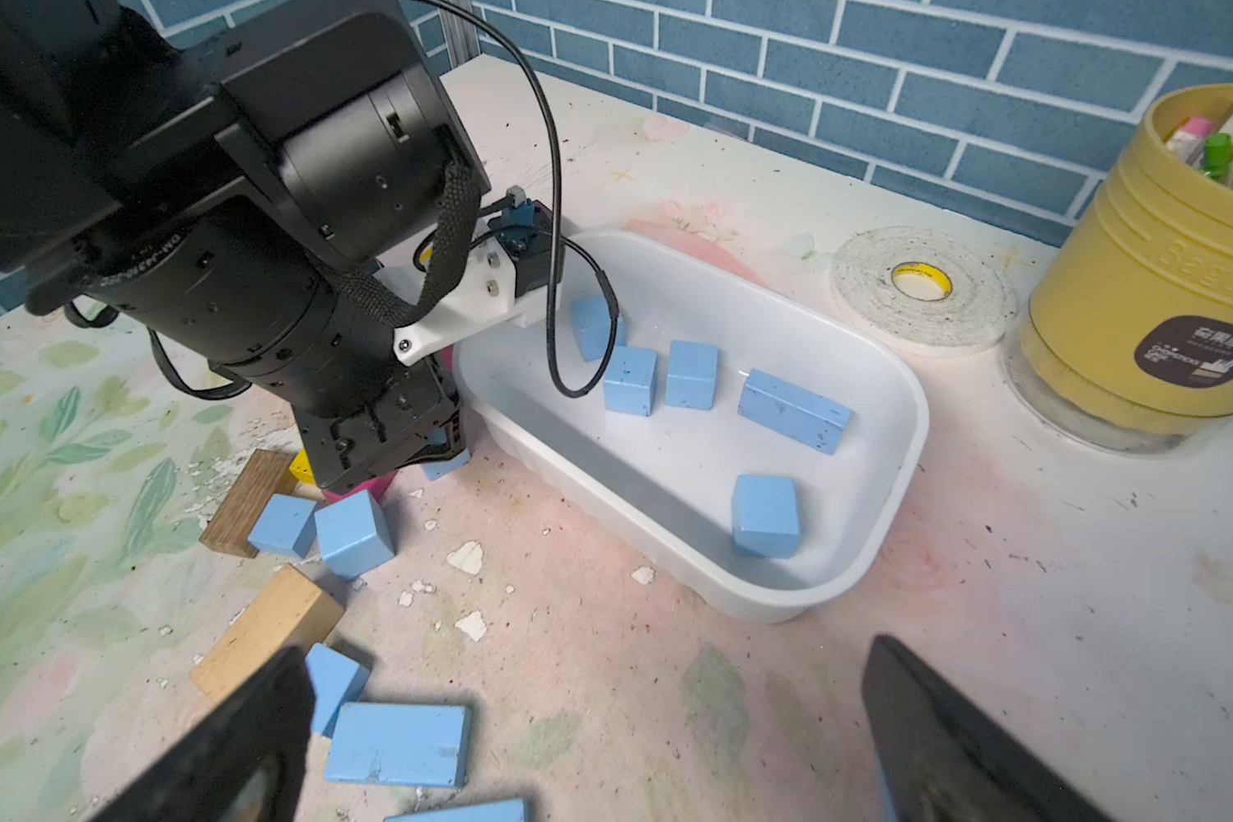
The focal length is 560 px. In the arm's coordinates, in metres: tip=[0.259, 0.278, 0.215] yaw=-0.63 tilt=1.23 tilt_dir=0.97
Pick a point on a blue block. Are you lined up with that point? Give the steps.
Blue block: at (398, 744)
Going straight down, the gripper lands at: (613, 818)
Error right in the image: about -0.096 m
Error up in the image: about 0.024 m
Image right, in the arm's axes = (cos(yaw), sin(yaw)) = (cos(-0.63), sin(-0.63)) = (0.808, -0.589)
Image up, in the arm's axes = (-sin(yaw), cos(yaw)) = (0.589, 0.808)
Move = error right * image right + error up * image up = -0.096 * (0.808, -0.589) + 0.024 * (0.589, 0.808) = (-0.063, 0.076) m
Target = tip + move = (0.259, 0.278) + (-0.063, 0.076) = (0.196, 0.354) m
Length of the move = sqrt((-0.063)^2 + 0.076^2) = 0.099 m
Lined up (within 0.02 m)? 0.099 >= 0.02, so no
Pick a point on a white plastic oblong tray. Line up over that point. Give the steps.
White plastic oblong tray: at (651, 474)
Going straight down, the gripper lands at: (613, 818)
Error right in the image: about 0.031 m
Error up in the image: about 0.156 m
Image right, in the arm's axes = (cos(yaw), sin(yaw)) = (cos(-0.63), sin(-0.63)) = (0.808, -0.589)
Image up, in the arm's axes = (-sin(yaw), cos(yaw)) = (0.589, 0.808)
Move = error right * image right + error up * image up = 0.031 * (0.808, -0.589) + 0.156 * (0.589, 0.808) = (0.117, 0.108) m
Target = tip + move = (0.259, 0.278) + (0.117, 0.108) = (0.376, 0.386) m
Length of the move = sqrt(0.117^2 + 0.108^2) = 0.159 m
Lined up before the move (within 0.02 m)? 0.159 >= 0.02, so no
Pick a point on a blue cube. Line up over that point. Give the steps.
Blue cube: at (766, 525)
Going straight down, the gripper lands at: (613, 818)
Error right in the image: about 0.085 m
Error up in the image: about 0.108 m
Image right, in the arm's axes = (cos(yaw), sin(yaw)) = (cos(-0.63), sin(-0.63)) = (0.808, -0.589)
Image up, in the arm's axes = (-sin(yaw), cos(yaw)) = (0.589, 0.808)
Move = error right * image right + error up * image up = 0.085 * (0.808, -0.589) + 0.108 * (0.589, 0.808) = (0.132, 0.037) m
Target = tip + move = (0.259, 0.278) + (0.132, 0.037) = (0.391, 0.315) m
Length of the move = sqrt(0.132^2 + 0.037^2) = 0.137 m
Lined up before the move (within 0.02 m)? 0.137 >= 0.02, so no
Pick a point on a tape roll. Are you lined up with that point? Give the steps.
Tape roll: at (953, 312)
Going straight down, the gripper lands at: (613, 818)
Error right in the image: about 0.256 m
Error up in the image: about 0.266 m
Image right, in the arm's axes = (cos(yaw), sin(yaw)) = (cos(-0.63), sin(-0.63)) = (0.808, -0.589)
Image up, in the arm's axes = (-sin(yaw), cos(yaw)) = (0.589, 0.808)
Move = error right * image right + error up * image up = 0.256 * (0.808, -0.589) + 0.266 * (0.589, 0.808) = (0.364, 0.064) m
Target = tip + move = (0.259, 0.278) + (0.364, 0.064) = (0.623, 0.342) m
Length of the move = sqrt(0.364^2 + 0.064^2) = 0.370 m
Lined up (within 0.02 m)? 0.370 >= 0.02, so no
